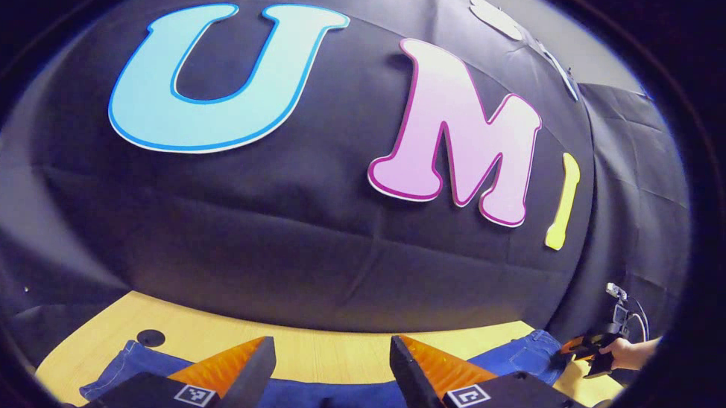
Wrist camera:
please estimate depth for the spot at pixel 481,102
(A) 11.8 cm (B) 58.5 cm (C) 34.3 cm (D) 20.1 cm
C
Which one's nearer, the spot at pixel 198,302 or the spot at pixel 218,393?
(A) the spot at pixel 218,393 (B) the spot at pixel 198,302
A
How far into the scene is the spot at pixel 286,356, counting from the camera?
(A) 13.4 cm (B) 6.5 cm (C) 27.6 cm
C
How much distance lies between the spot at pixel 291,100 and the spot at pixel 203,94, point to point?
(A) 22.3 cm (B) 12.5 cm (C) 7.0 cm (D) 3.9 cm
B
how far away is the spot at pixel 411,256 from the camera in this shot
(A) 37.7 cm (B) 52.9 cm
A
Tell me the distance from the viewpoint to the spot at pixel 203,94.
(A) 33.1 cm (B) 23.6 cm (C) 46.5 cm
B
